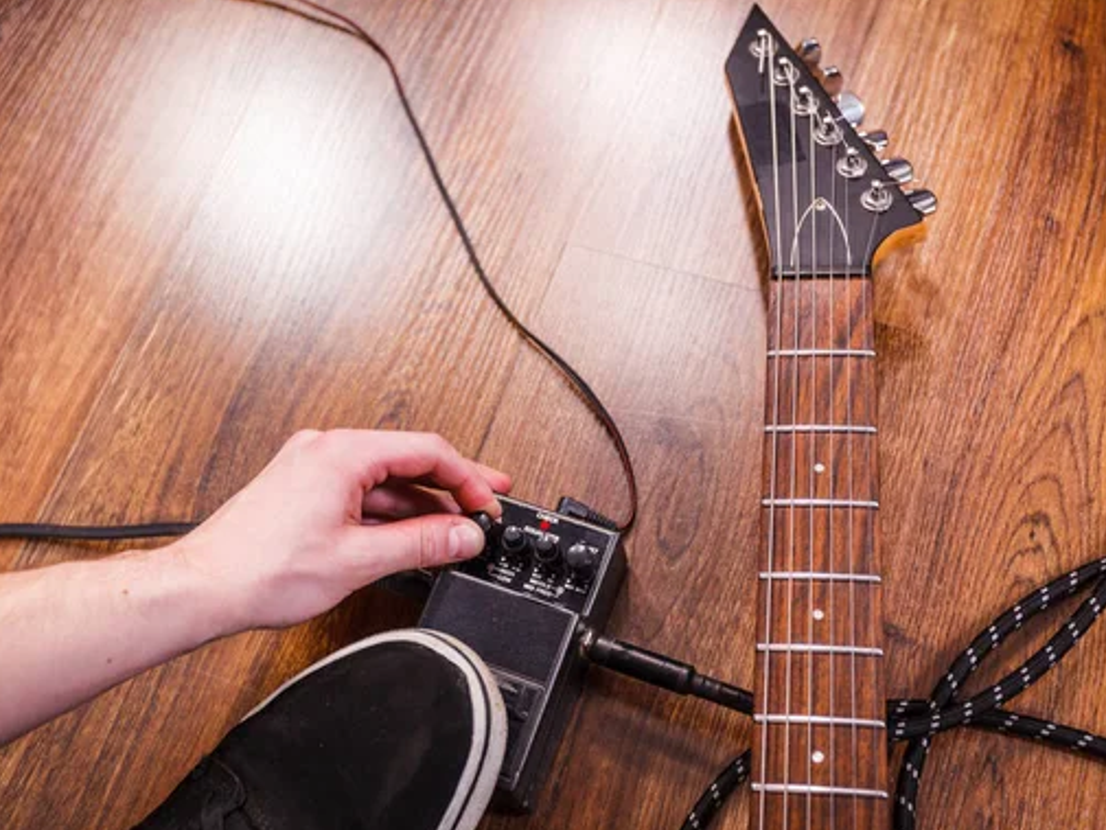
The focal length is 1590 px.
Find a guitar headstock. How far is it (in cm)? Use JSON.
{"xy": [815, 158], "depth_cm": 70.9}
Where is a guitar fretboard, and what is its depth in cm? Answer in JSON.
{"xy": [818, 572], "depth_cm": 64.7}
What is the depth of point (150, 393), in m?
0.77
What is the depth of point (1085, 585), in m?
0.69
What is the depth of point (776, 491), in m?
0.66
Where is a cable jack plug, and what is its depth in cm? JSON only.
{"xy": [662, 671], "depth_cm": 66.5}
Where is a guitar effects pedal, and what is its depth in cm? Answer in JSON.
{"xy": [531, 623], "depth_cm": 65.9}
